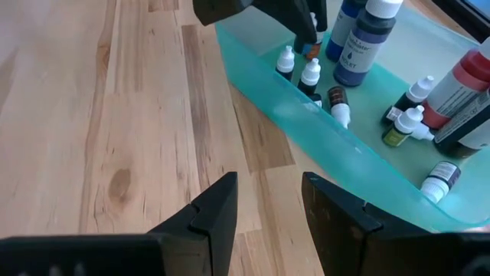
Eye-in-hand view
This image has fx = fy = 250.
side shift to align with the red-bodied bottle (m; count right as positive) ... 0.17
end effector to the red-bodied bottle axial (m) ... 0.12
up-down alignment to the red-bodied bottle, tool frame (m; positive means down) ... -0.03
